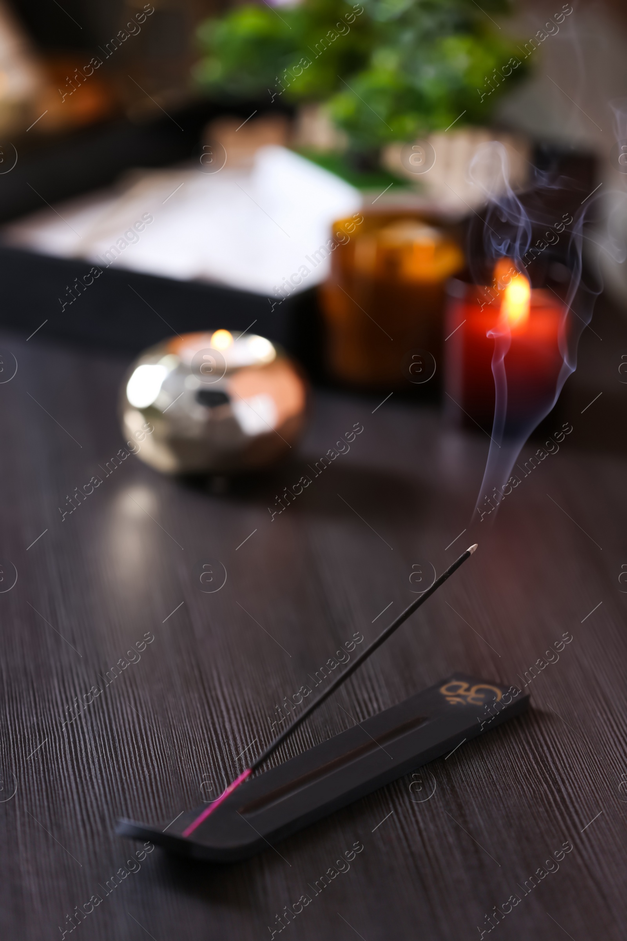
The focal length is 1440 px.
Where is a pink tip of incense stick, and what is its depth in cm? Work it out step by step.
Position in the image: (216, 803)
Edge pixels: (183, 836), (250, 769)
Size in pixels = sqrt((250 - 183)^2 + (836 - 769)^2) = 95 px
True size ≈ 3.6 cm
Depth = focal length * true size / size in pixels = 1440 * 3.6 / 95 = 54.6 cm
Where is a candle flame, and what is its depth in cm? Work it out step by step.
Position in the image: (516, 301)
Edge pixels: (510, 327), (519, 272)
Size in pixels = sqrt((519 - 510)^2 + (327 - 272)^2) = 56 px
True size ≈ 3.1 cm
Depth = focal length * true size / size in pixels = 1440 * 3.1 / 56 = 79.7 cm
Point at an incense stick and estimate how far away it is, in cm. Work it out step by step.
Position in the image: (332, 690)
Edge pixels: (182, 834), (475, 543)
Size in pixels = sqrt((475 - 182)^2 + (834 - 543)^2) = 413 px
True size ≈ 16.0 cm
Depth = focal length * true size / size in pixels = 1440 * 16.0 / 413 = 55.8 cm
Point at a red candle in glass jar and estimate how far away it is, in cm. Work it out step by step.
Position in the image: (512, 338)
Edge pixels: (488, 428), (508, 264)
Size in pixels = sqrt((508 - 488)^2 + (428 - 264)^2) = 165 px
True size ≈ 9.2 cm
Depth = focal length * true size / size in pixels = 1440 * 9.2 / 165 = 80.3 cm
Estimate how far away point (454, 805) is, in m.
0.56
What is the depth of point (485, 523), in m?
0.75
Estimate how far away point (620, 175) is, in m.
1.10
